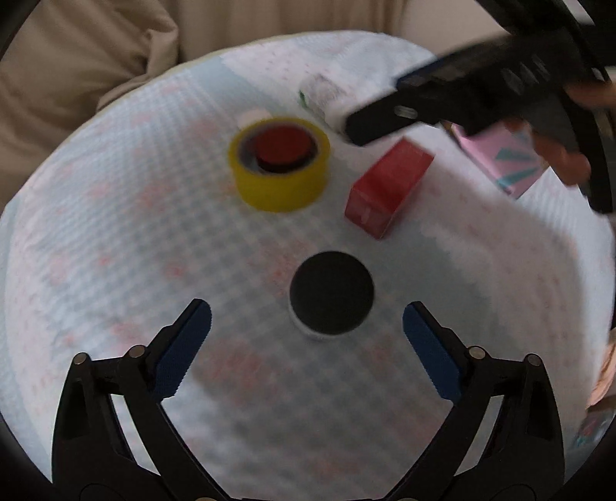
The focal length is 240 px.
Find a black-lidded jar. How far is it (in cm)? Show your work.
Position in the image: (331, 298)
Edge pixels: (288, 294), (374, 294)
Span in pixels = 374 - 288 = 86 px
Physical span ≈ 5.3 cm
Distance from the camera = focal length · physical span / span in pixels = 240 · 5.3 / 86 = 14.8 cm
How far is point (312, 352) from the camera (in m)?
0.156
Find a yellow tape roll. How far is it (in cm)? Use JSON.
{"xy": [280, 163], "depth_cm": 19.8}
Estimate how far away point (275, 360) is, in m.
0.152
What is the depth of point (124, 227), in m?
0.196
